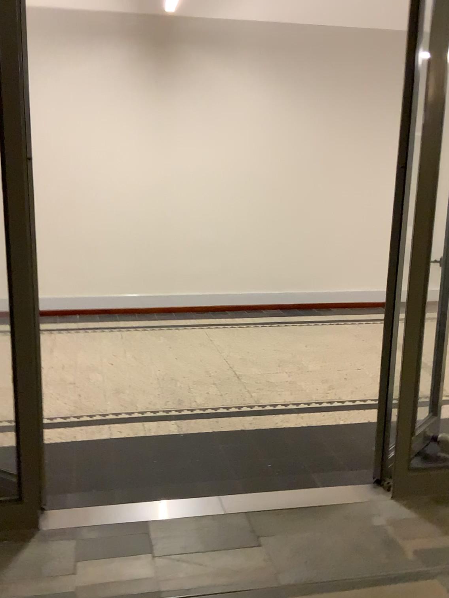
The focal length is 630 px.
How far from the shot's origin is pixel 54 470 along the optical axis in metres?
3.15

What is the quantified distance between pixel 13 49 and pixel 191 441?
2.22m

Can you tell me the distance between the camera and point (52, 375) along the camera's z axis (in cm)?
447

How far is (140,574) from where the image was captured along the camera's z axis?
7.85 ft

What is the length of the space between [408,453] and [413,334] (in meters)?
0.57

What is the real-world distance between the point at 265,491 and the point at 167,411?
1111 millimetres

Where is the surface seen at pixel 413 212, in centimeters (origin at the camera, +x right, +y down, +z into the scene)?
(85, -39, 285)

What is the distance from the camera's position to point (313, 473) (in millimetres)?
3261

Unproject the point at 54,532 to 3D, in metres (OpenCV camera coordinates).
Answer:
(-0.71, 0.99, 2.64)

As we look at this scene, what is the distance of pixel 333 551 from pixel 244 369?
2269 millimetres

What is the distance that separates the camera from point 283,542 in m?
2.66

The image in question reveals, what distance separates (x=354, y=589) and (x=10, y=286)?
1761 mm

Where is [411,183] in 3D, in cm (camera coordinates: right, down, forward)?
(83, -52, 283)

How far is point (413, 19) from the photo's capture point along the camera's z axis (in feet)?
8.89

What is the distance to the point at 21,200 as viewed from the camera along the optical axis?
2464 millimetres

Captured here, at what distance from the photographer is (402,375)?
115 inches

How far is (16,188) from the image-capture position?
243cm
